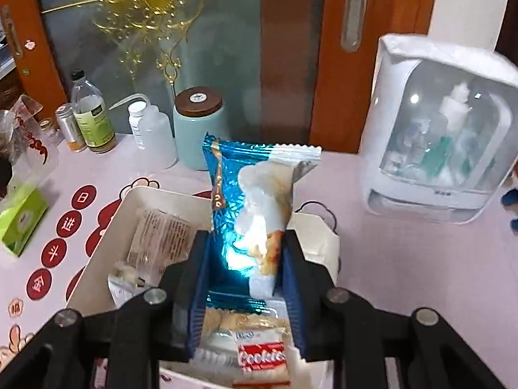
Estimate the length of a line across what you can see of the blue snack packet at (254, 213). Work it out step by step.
True size ≈ 5.9 cm
Edges: (245, 296), (262, 144)
Apparent size = √((262 - 245)² + (296 - 144)²) = 153 px
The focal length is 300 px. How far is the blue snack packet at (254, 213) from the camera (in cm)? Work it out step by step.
Depth = focal length × true size / apparent size = 300 × 5.9 / 153 = 11.6 cm
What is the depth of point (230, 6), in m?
0.49
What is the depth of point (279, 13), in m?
0.48
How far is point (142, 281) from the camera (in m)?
0.37
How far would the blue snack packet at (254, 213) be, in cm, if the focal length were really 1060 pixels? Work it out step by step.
Depth = focal length × true size / apparent size = 1060 × 5.9 / 153 = 40.9 cm
